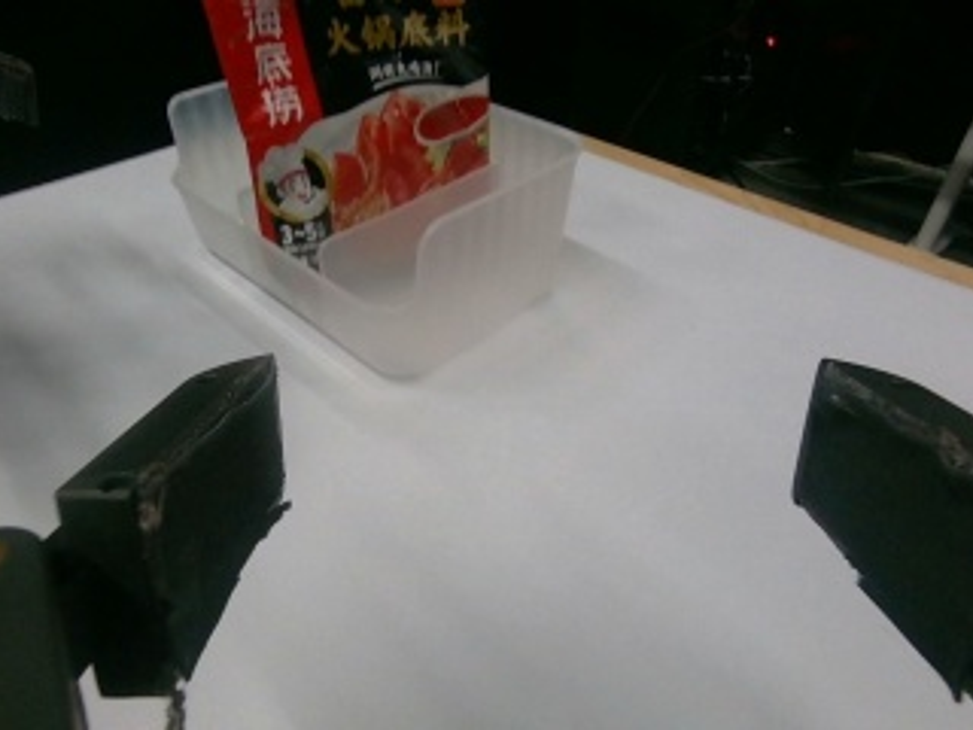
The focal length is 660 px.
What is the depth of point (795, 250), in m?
0.431
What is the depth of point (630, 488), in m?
0.287
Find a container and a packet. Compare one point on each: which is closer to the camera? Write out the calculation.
Container: pixel (433, 275), depth ≈ 29.5 cm
Packet: pixel (354, 74), depth ≈ 34.1 cm
Compare the depths: 29.5 < 34.1
Answer: container
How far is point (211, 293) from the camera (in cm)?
40.4
